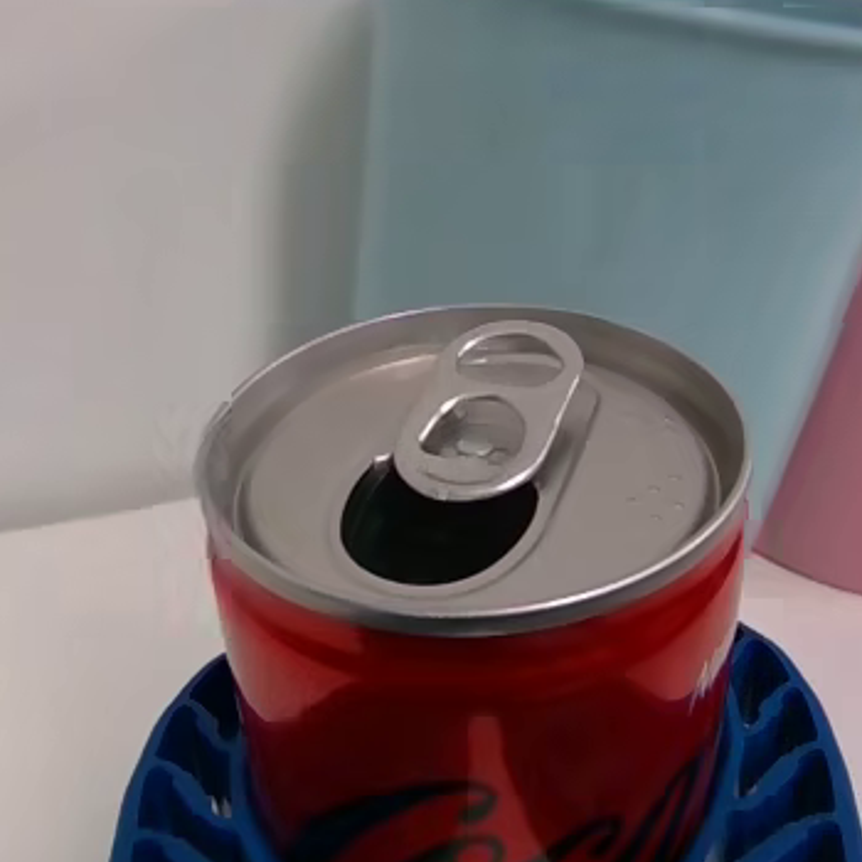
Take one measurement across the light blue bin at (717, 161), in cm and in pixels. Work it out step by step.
Actual size ≈ 13.9 cm
Edges: (375, 73), (856, 272)
Size in the image = √((856 - 375)² + (272 - 73)²) = 521 px
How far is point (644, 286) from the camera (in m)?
0.233
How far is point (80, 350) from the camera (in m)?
0.329
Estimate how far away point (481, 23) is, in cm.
21.6
